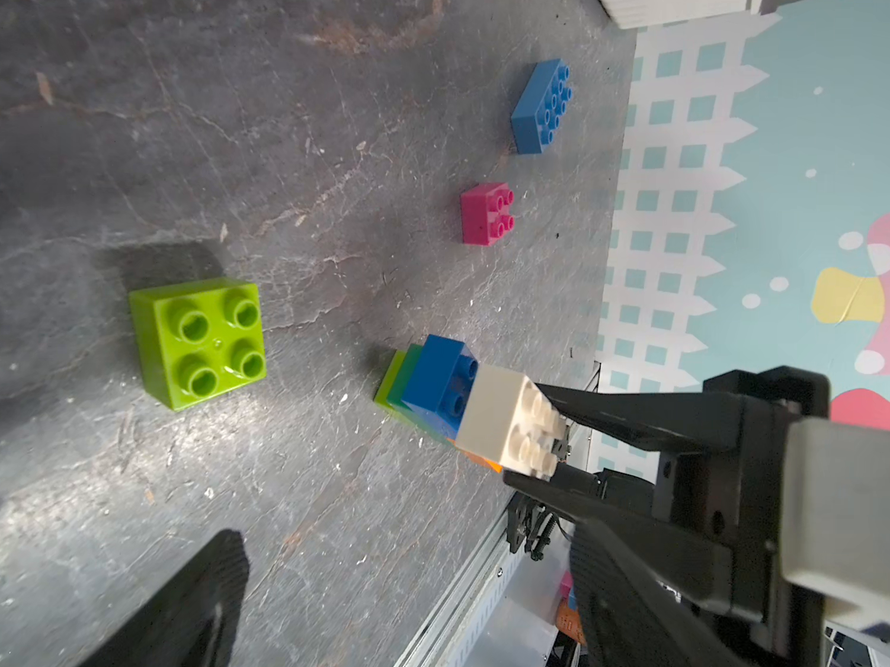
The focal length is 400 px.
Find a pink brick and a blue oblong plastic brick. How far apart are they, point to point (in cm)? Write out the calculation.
Pink brick: pixel (487, 219), depth ≈ 25.7 cm
Blue oblong plastic brick: pixel (538, 111), depth ≈ 29.1 cm
Gap in the image plane ≈ 9.4 cm
Depth gap = 29.1 - 25.7 = 3.4 cm
Distance = √(gap in the image plane² + depth gap²) = √(9.4² + 3.4²) = 10.0 cm
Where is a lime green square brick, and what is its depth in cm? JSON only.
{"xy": [199, 333], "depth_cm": 11.6}
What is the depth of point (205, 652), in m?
0.082
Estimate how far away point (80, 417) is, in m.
0.115
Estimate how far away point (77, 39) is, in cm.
10.1
